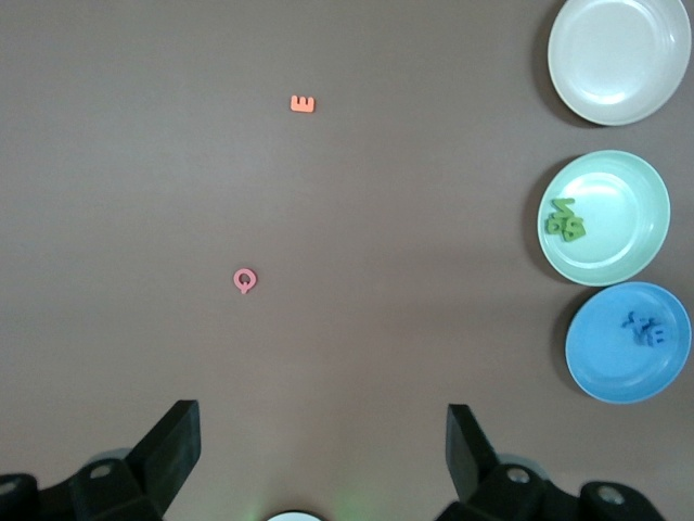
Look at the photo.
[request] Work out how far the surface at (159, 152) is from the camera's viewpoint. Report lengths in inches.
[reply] 24.0 in
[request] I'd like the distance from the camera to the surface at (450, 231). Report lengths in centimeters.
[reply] 63.8 cm
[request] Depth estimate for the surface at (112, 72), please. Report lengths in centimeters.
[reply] 58.9 cm
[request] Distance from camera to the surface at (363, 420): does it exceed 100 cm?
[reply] no
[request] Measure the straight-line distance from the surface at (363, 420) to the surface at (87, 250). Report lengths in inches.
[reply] 19.9 in
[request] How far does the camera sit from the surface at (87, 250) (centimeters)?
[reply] 63.0 cm
